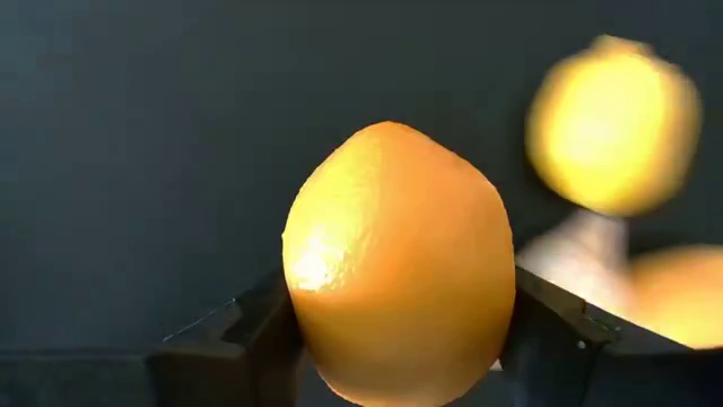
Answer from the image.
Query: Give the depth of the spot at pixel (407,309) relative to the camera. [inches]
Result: The spot at pixel (407,309) sits about 2.7 in away.
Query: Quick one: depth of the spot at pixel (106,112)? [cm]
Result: The depth is 18.1 cm.
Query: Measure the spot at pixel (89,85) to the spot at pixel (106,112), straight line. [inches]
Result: My estimate is 0.6 in.
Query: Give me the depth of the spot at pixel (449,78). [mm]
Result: Estimated at 173 mm.
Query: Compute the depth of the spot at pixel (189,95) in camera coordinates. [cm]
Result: Looks like 17.8 cm.
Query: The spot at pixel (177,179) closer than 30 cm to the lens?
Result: Yes
